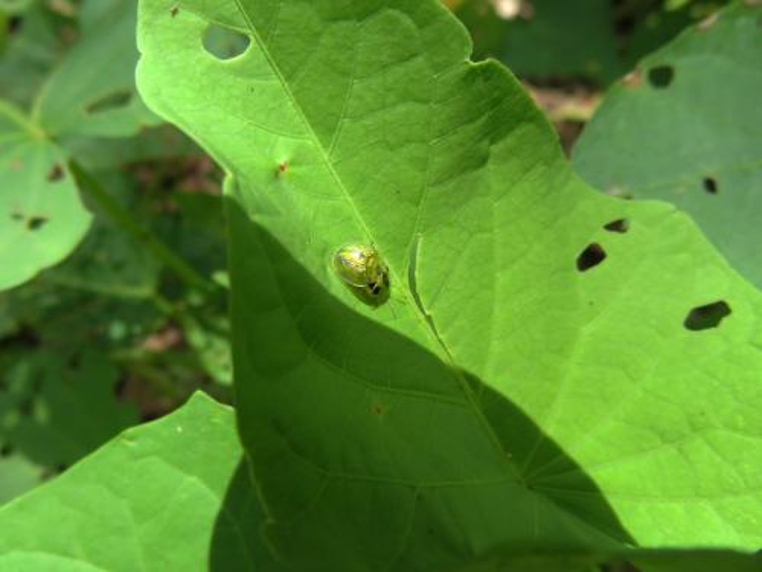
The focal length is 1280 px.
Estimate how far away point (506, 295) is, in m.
0.13
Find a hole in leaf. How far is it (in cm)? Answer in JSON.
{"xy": [110, 102], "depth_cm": 20.7}
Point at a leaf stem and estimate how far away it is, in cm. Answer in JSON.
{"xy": [139, 231], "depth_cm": 18.0}
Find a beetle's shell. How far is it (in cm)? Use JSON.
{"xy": [363, 272], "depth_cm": 12.2}
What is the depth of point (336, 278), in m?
0.12
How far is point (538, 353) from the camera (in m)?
0.13
